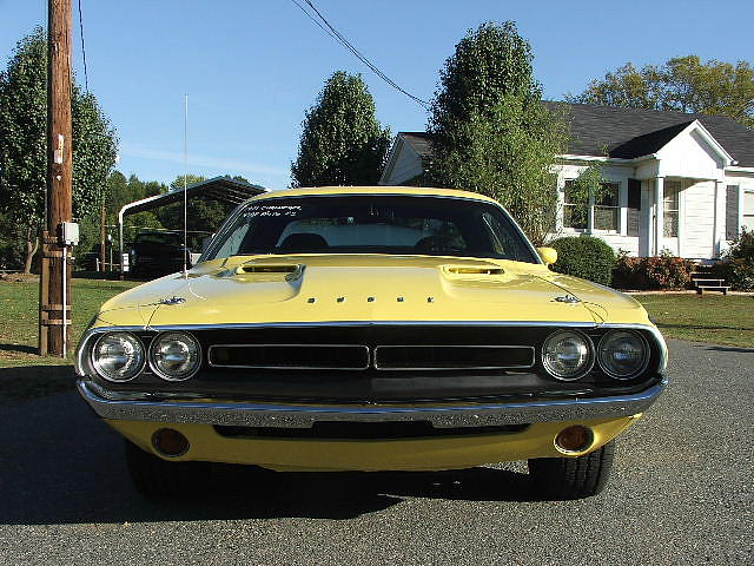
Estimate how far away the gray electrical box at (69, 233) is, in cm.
782.8
